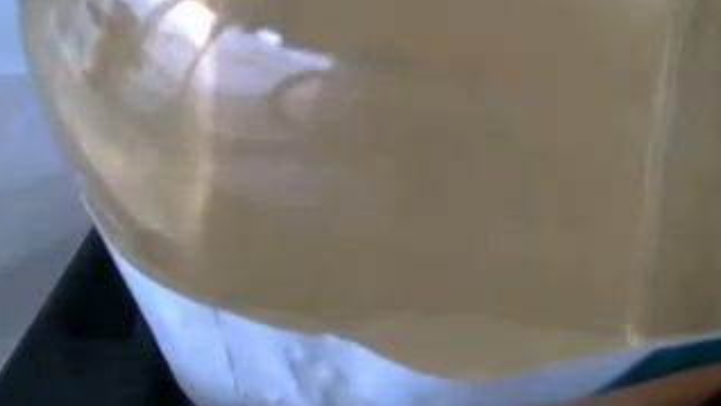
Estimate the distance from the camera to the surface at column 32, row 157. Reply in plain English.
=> The camera sees the surface at column 32, row 157 at a depth of 184 millimeters.
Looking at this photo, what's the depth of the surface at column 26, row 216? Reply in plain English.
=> The estimated depth of the surface at column 26, row 216 from the camera is 188 millimeters.
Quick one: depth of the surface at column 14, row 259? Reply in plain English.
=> In this image, the depth of the surface at column 14, row 259 is roughly 190 millimeters.
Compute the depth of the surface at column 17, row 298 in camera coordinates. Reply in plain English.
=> The surface at column 17, row 298 is at a depth of 187 millimeters.
